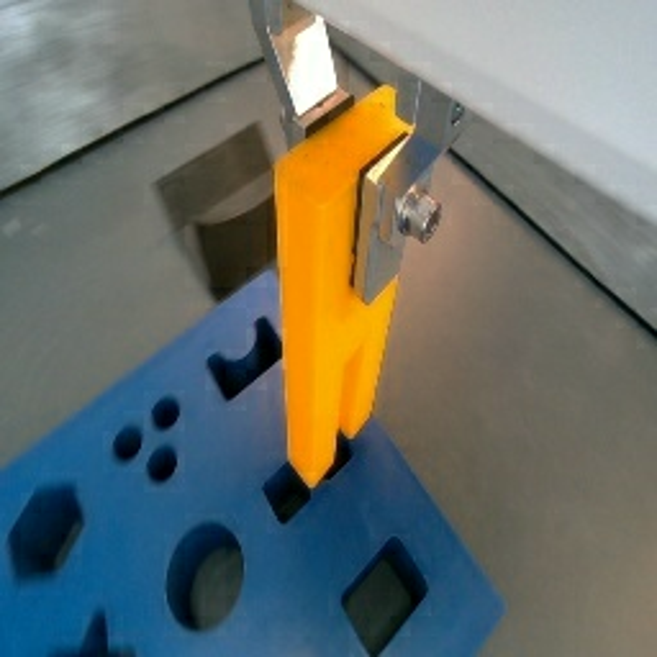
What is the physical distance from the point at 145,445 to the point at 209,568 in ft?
0.249

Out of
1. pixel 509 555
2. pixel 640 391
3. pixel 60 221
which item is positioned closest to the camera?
pixel 509 555

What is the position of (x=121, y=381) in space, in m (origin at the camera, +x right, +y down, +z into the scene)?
(-0.136, 0.025, 0.272)

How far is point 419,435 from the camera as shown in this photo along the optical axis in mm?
309

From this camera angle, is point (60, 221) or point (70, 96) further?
point (70, 96)

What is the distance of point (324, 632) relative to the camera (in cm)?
20.9

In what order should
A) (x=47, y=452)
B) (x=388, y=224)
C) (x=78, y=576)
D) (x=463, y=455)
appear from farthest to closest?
1. (x=463, y=455)
2. (x=47, y=452)
3. (x=78, y=576)
4. (x=388, y=224)

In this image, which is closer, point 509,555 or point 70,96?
point 509,555

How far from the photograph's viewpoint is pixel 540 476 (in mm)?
295

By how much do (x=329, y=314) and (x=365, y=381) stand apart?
0.069 m

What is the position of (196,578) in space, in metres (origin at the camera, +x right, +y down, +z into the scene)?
(-0.082, 0.123, 0.264)

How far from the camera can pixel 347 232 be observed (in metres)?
0.120

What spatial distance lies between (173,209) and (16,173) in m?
0.192

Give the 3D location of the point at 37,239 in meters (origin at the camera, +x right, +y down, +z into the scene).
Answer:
(-0.283, -0.068, 0.397)

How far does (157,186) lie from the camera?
1.243 feet

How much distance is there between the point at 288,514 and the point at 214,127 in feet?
1.168

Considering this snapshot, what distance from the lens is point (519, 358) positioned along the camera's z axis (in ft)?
1.111

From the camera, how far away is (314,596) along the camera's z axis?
0.216 m

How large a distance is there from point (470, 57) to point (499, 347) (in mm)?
304

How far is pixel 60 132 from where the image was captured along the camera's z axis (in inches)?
17.30

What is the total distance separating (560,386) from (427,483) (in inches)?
5.25

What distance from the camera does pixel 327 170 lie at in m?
0.112

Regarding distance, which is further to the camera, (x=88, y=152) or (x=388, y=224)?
(x=88, y=152)
